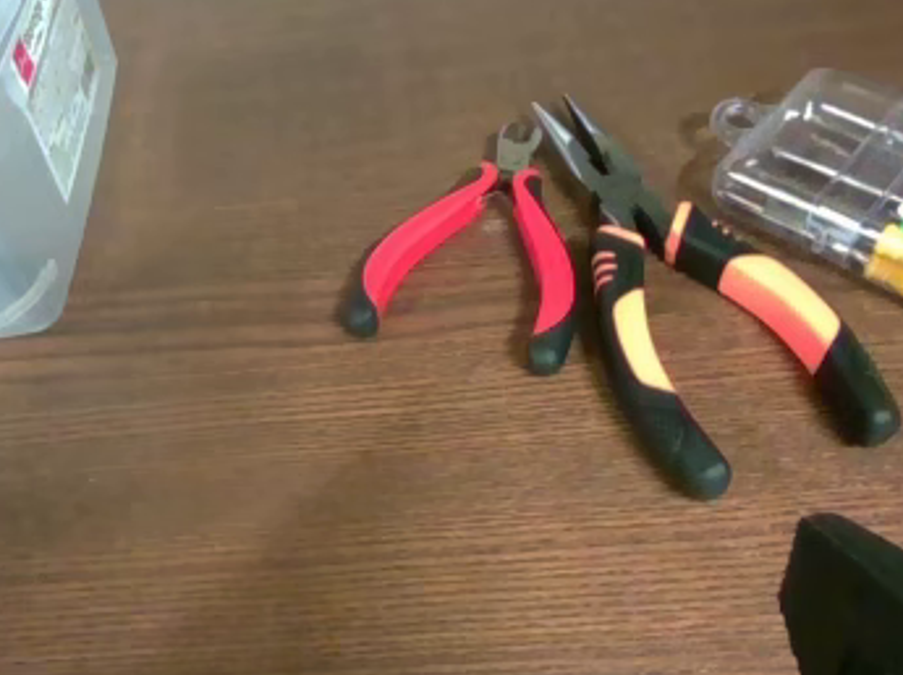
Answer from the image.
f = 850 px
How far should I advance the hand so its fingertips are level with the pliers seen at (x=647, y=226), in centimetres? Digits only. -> 18.7
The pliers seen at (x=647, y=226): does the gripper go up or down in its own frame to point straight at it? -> down
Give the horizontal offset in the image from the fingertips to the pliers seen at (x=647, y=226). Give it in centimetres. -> 8.9 right
